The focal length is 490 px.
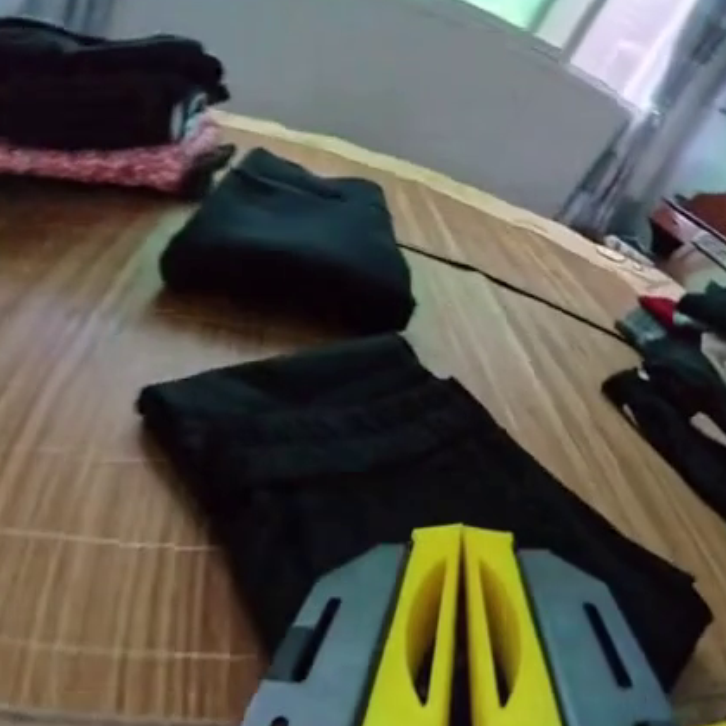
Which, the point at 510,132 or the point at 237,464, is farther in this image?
the point at 510,132

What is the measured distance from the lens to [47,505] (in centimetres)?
34.4

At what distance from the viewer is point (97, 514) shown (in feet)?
1.153

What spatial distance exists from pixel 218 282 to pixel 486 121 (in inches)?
117.60

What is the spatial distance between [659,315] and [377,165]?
116.4cm

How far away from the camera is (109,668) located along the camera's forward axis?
0.829 feet

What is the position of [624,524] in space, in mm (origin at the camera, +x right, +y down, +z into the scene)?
(345, 196, 555)

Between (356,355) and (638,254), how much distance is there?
257.8 centimetres

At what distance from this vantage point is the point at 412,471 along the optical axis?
46.0cm

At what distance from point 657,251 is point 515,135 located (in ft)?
3.907

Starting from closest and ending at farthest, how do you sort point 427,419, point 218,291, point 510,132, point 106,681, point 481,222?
point 106,681
point 427,419
point 218,291
point 481,222
point 510,132

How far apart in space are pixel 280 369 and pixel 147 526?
21.9cm

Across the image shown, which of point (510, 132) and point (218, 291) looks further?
point (510, 132)

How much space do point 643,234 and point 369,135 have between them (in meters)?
1.905

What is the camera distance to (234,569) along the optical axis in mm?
341

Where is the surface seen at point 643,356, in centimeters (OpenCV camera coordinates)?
(73.6, -5.9, 119.1)

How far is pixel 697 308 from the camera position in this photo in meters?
1.111

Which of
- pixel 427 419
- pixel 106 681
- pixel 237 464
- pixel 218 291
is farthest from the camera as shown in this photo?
pixel 218 291

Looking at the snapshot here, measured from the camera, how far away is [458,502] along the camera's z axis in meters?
0.447

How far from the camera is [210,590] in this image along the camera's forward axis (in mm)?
323

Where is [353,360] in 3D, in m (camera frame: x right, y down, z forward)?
(-0.011, -0.004, 0.573)

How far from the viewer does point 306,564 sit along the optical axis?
34.2 centimetres

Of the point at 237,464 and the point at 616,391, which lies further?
the point at 616,391
